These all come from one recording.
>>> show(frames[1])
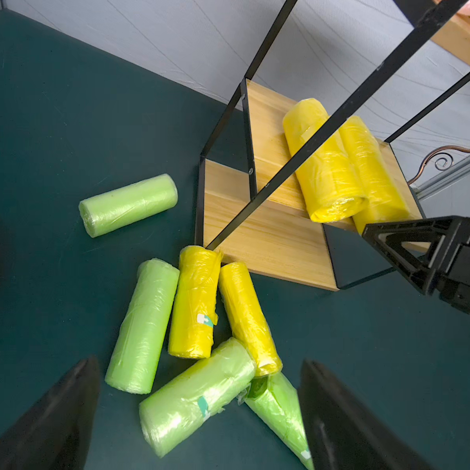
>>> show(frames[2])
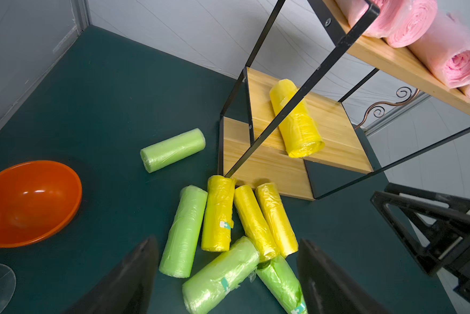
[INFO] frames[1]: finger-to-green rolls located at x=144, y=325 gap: 22.4 centimetres
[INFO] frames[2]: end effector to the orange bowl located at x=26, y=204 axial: 14.3 centimetres
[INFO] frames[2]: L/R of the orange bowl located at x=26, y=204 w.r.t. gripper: Left
